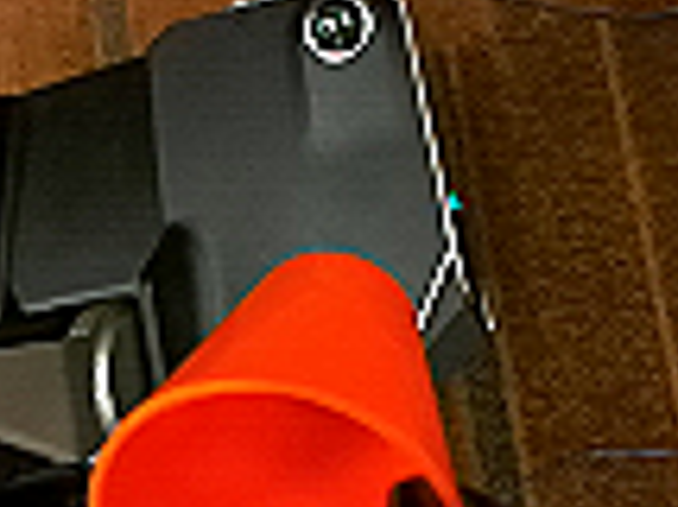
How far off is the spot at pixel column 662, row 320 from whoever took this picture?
64.6 centimetres

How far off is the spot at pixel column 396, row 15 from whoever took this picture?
44.0 centimetres

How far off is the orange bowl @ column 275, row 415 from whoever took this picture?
16.6 centimetres

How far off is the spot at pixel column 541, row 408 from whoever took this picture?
66.8 centimetres

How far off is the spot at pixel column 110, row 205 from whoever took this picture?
52.5 centimetres

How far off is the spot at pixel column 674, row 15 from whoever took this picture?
65.6 centimetres

